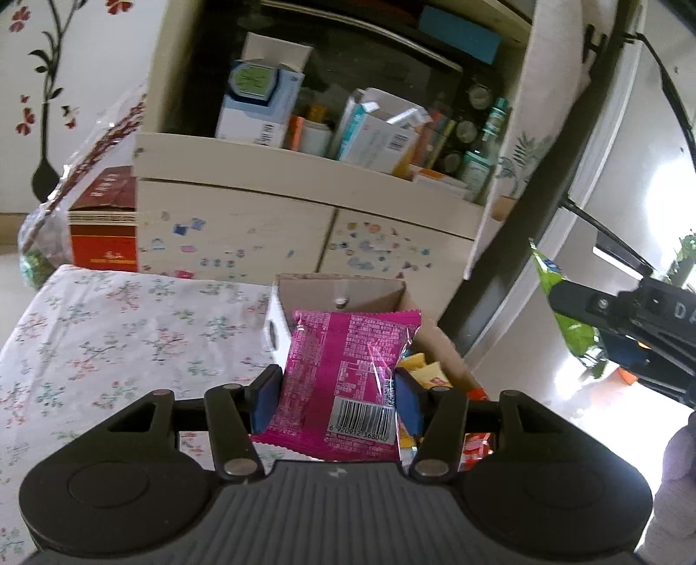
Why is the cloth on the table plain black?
The cloth isn't plain black; it is white with a floral pattern.
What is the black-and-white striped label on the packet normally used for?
Scanning to identify a product
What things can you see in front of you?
I can see a pink packet in my gripper, an open box with packets in it, a floral cloth, a cabinet with boxes and a bottle on its shelf, and another gripper with a green packet.
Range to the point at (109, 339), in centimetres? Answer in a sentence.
I'd estimate 30.2 cm.
